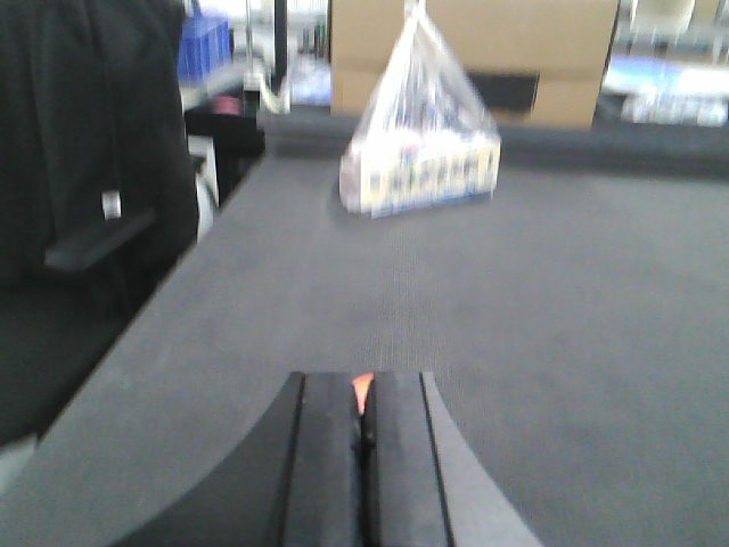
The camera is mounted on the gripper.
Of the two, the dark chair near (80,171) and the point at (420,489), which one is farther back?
The dark chair near (80,171)
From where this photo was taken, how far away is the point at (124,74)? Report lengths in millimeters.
935 mm
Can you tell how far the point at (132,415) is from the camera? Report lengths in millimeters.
403 mm
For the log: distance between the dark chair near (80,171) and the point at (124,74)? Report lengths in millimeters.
179 mm
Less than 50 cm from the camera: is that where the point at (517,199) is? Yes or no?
No
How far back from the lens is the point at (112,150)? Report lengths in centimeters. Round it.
98 cm
